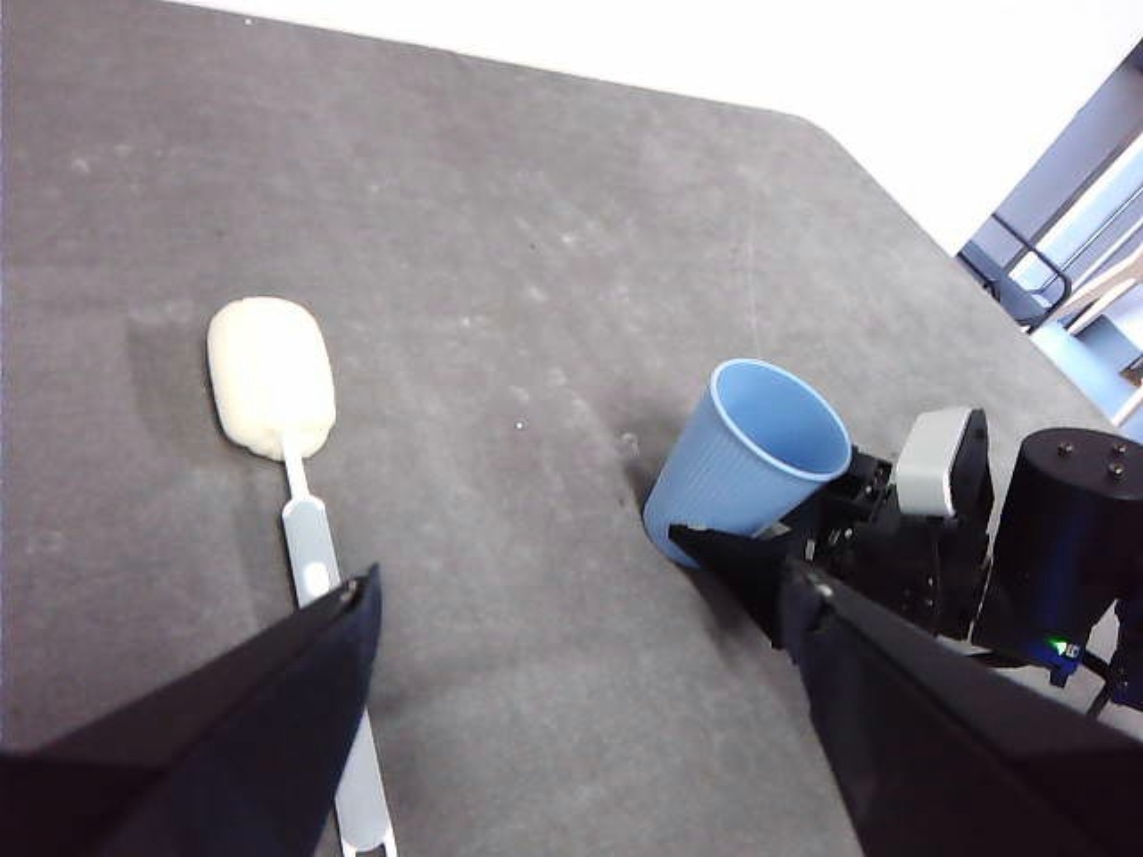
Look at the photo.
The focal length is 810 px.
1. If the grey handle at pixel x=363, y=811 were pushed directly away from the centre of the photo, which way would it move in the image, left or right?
left
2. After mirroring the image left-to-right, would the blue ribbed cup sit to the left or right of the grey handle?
left
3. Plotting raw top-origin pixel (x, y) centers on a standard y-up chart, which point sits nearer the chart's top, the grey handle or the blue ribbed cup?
the grey handle
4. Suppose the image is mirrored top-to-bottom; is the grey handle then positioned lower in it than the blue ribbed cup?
no
